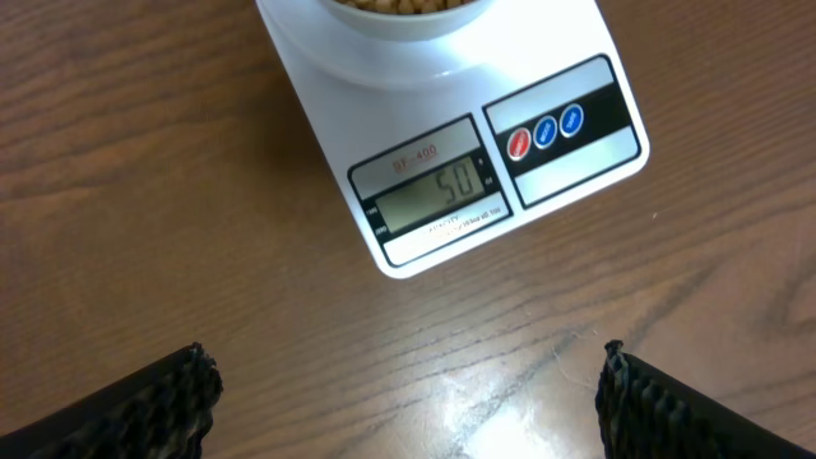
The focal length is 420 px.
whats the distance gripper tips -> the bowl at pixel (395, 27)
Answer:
roughly 12.0 centimeters
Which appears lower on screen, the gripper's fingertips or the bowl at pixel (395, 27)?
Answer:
the gripper's fingertips
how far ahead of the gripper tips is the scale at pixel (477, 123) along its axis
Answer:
roughly 13.4 centimeters
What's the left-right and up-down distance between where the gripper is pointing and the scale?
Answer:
3.3 centimeters to the right; 3.0 centimeters up
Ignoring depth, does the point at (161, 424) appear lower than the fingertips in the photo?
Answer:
yes
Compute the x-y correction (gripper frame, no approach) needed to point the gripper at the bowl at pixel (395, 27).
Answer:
0.5 centimeters to the left; 7.2 centimeters up
